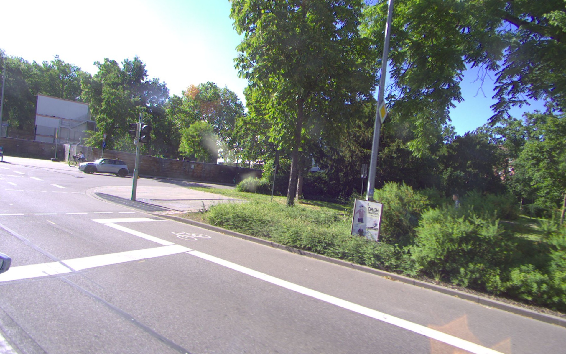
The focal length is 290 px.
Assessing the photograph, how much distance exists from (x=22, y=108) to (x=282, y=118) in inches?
2348

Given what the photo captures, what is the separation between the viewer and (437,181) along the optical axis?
2488 cm

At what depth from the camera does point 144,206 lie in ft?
35.4

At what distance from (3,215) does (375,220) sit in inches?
336

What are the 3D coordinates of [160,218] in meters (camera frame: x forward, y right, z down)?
(9.15, -3.90, 1.01)

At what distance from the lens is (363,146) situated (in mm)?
26721

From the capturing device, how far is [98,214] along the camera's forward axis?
8.33 metres

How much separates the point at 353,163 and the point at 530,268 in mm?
21426

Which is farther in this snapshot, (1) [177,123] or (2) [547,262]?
(1) [177,123]

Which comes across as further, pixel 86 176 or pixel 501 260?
pixel 86 176

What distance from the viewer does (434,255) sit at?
5.70m

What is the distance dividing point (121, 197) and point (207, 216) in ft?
18.0

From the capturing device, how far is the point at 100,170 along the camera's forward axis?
25023mm

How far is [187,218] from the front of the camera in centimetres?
916

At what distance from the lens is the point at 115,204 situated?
34.7 ft

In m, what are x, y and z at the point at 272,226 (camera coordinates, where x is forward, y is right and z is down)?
(7.73, -0.31, 1.06)

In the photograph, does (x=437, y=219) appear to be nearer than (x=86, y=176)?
Yes

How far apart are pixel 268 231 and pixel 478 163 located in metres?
37.9

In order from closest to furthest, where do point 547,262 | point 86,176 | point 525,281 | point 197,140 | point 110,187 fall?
1. point 525,281
2. point 547,262
3. point 110,187
4. point 86,176
5. point 197,140

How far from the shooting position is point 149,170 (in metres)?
34.0

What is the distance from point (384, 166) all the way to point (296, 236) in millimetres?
16340

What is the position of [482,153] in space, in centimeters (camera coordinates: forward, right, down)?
(3519, 2401, -366)

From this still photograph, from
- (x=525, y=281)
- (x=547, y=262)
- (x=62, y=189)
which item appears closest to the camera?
(x=525, y=281)
